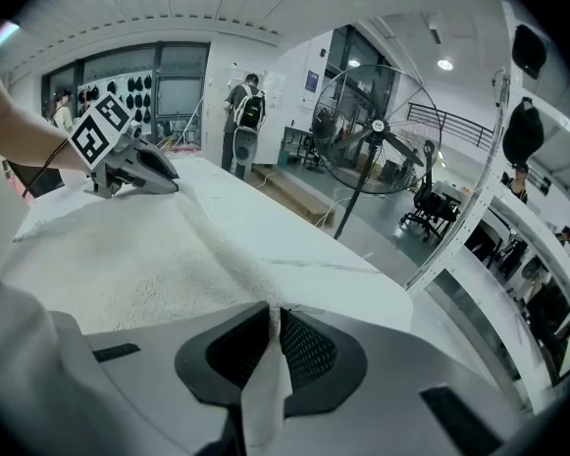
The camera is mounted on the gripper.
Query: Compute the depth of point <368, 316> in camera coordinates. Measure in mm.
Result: roughly 121 mm
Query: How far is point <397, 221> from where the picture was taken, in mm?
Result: roughly 1728 mm
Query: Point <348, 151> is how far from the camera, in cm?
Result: roughly 84.4 cm
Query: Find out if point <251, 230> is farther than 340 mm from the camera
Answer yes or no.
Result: no
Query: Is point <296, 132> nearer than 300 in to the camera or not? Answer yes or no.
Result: yes
